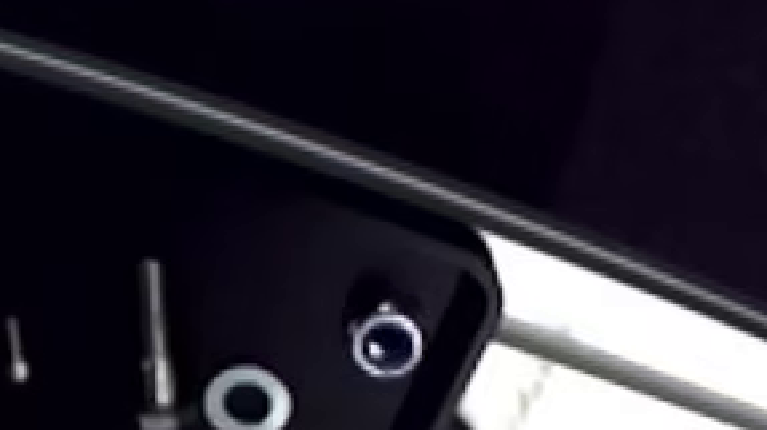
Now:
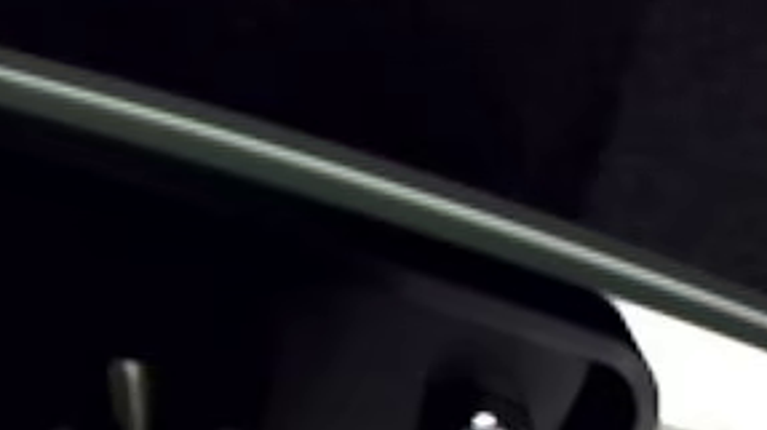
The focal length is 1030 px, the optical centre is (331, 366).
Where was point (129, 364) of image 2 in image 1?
[151, 262]
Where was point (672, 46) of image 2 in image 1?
[637, 46]
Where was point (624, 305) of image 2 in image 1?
[488, 235]
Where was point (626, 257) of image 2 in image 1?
[497, 206]
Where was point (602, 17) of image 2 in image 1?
[572, 17]
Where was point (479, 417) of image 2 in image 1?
[383, 305]
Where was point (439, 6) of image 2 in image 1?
[421, 4]
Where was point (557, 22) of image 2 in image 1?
[530, 21]
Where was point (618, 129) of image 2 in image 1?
[585, 122]
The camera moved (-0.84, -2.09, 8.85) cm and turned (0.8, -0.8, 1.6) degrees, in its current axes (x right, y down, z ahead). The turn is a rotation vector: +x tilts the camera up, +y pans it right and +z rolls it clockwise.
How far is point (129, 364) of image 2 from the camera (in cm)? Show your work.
Match in image 1: (151, 262)
Lens distortion: small
Corrected for the turn = (151, 262) rotated by (-0.8, 0.8, -1.6) degrees = (163, 282)
Disparity in y = 282 - 364 = -82 px
Pixels from centre = 282 - 366 = -84 px
Depth = (focal length * move down - pixels from centre * move ahead) / disparity = (1030 * (-2.09) - (-84) * 8.85) / (-82) = (-2152.7 - (-743.4)) / (-82) = -1409.3 / (-82) = 17.2 cm
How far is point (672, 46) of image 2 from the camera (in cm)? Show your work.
Match in image 1: (637, 46)
Lens distortion: too large to triangulate
Depth ~ 104.6 cm
